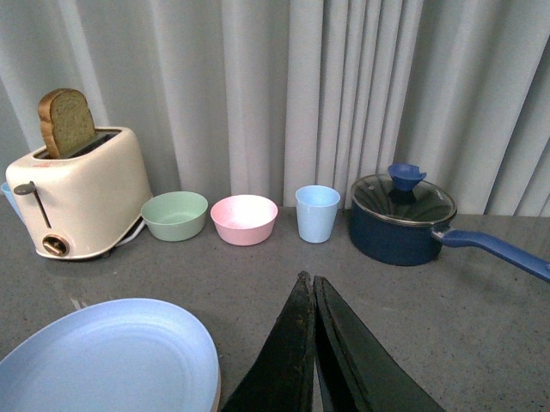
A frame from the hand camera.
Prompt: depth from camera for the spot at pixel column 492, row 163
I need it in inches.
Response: About 25.3 in.

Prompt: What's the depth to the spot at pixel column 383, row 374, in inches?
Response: About 2.5 in.

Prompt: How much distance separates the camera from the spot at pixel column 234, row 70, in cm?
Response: About 56.5 cm.

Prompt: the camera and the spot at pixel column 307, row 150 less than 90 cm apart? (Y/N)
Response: Y.

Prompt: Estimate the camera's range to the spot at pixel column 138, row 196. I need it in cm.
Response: About 64.0 cm.

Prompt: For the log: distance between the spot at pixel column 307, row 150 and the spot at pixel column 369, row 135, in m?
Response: About 0.118 m.

